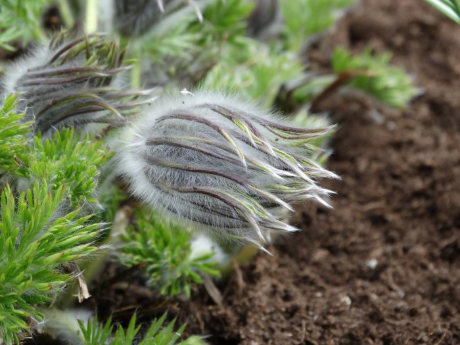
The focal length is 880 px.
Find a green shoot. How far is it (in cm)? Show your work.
Pixel: (164, 255)
Edge pixels: (129, 227), (200, 283)
Size in the image = sqrt((200 - 129)**2 + (283 - 227)**2) = 90 px
Actual size ~ 2.0 cm
Distance from the camera = focal length * actual size / size in the image = 880 * 2.0 / 90 = 19.6 cm
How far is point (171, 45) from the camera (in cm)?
23.1
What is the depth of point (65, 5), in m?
0.247
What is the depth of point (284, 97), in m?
0.253
